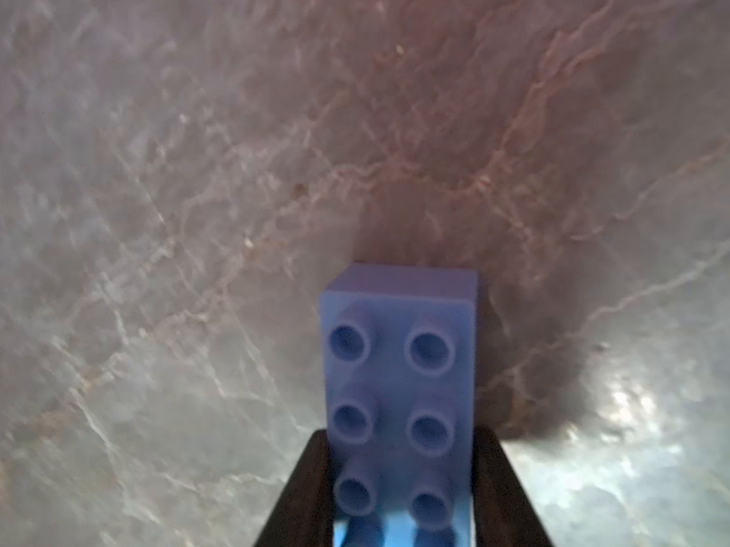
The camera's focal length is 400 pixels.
Check whether the studs-up blue brick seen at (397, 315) sits less than 20 mm away from the jaw tips. Yes or no? -> No.
